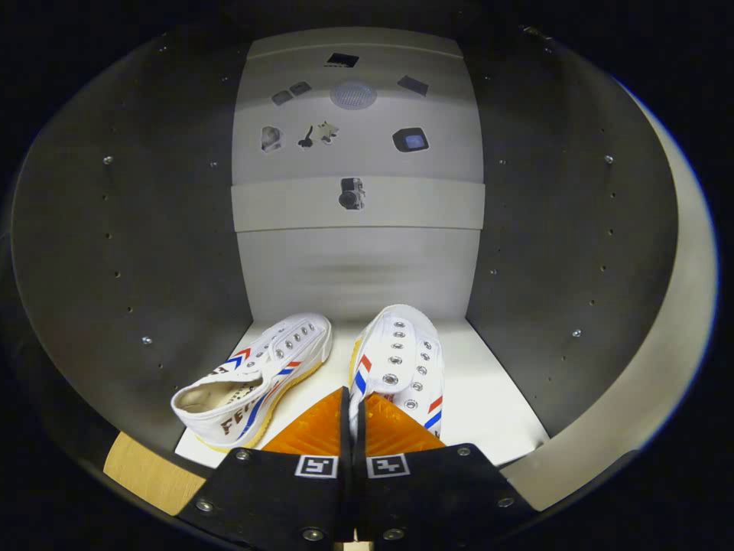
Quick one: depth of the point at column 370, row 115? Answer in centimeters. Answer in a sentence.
Looking through the camera, the point at column 370, row 115 is about 26.8 centimeters away.
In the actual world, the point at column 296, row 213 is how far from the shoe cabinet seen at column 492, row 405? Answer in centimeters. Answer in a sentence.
The direct distance between the point at column 296, row 213 and the shoe cabinet seen at column 492, row 405 works out to 34.3 centimeters.
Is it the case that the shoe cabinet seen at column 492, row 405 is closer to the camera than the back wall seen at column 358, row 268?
yes
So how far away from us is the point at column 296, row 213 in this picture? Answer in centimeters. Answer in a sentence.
Seen from the camera, the point at column 296, row 213 lies at a depth of 30.6 centimeters.
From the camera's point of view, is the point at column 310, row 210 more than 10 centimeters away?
yes
